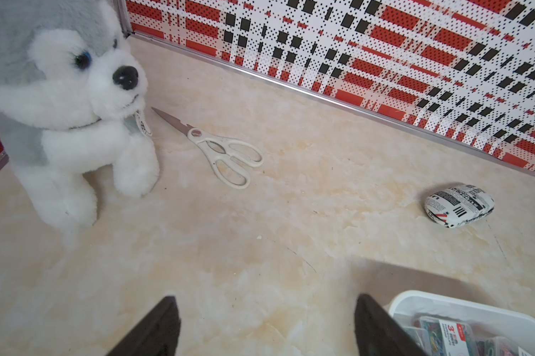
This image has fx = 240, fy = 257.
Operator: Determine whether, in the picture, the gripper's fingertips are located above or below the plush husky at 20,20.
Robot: Below.
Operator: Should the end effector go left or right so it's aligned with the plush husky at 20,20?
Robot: left
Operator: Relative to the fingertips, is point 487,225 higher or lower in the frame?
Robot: Higher.
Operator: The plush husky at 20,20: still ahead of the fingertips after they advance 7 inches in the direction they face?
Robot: No.
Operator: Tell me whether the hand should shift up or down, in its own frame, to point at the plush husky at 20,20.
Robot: Up.
